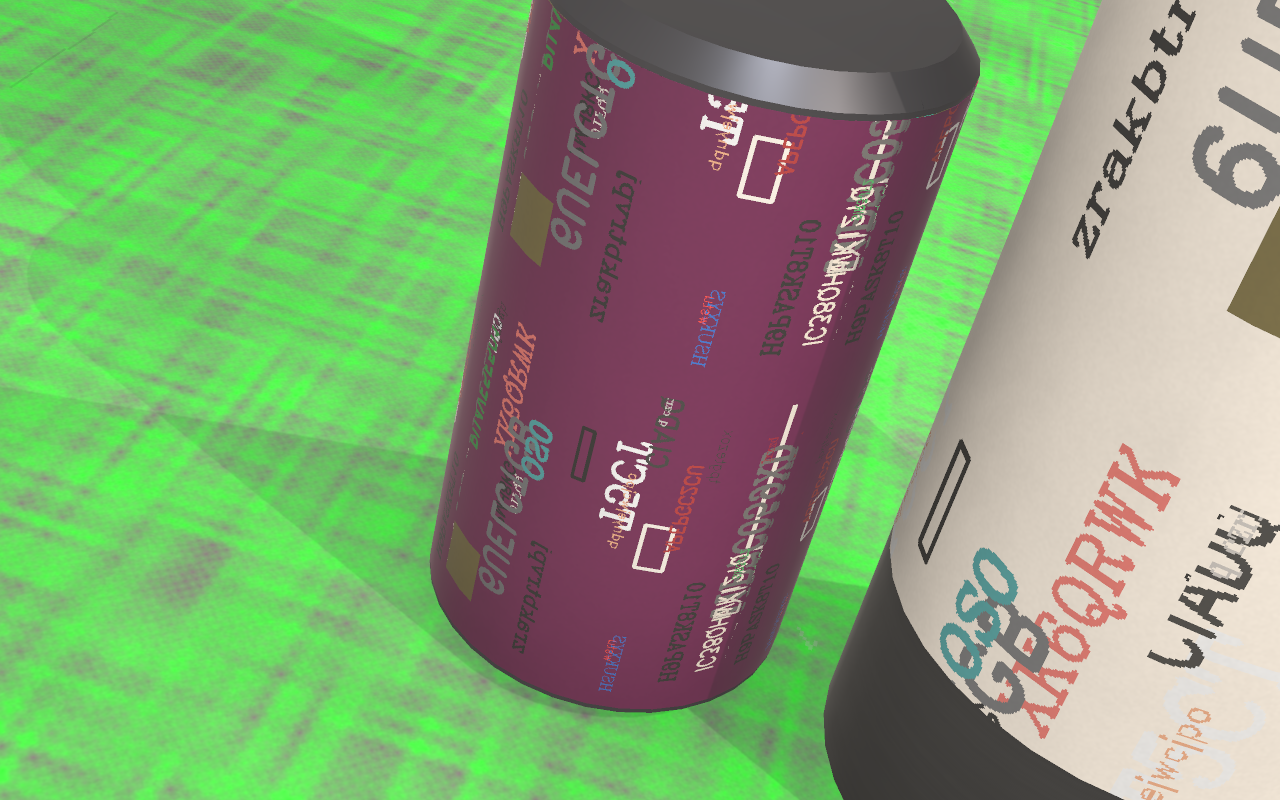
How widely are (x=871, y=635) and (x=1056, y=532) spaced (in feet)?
0.176

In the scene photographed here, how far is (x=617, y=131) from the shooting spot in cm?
21.6

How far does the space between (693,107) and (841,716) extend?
0.384 ft

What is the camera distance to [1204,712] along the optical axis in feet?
0.715

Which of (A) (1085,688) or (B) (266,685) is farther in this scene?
(B) (266,685)

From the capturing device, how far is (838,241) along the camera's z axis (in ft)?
0.729

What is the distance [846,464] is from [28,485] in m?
0.168

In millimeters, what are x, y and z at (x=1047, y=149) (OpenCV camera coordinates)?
(57, -35, 226)

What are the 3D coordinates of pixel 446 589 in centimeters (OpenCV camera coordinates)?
(-3.4, 3.3, 28.0)

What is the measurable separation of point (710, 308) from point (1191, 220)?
0.215ft

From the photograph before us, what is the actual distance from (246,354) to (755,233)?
0.155m

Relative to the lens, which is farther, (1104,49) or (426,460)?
(426,460)

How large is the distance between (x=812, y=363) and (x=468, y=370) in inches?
2.37

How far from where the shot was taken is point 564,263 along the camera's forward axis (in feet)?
0.756

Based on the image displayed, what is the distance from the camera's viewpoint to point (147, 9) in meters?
0.459

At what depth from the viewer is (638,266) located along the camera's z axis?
0.734ft

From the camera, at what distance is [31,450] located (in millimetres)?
299

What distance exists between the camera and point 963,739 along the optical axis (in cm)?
24.3

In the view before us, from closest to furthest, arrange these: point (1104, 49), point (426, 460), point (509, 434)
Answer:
point (1104, 49) < point (509, 434) < point (426, 460)

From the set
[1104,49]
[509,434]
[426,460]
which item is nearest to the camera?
[1104,49]

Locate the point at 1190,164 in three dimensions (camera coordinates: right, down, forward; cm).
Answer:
(6.6, -2.8, 19.2)

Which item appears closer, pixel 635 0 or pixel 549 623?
pixel 635 0

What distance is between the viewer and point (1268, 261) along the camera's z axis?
18.7cm
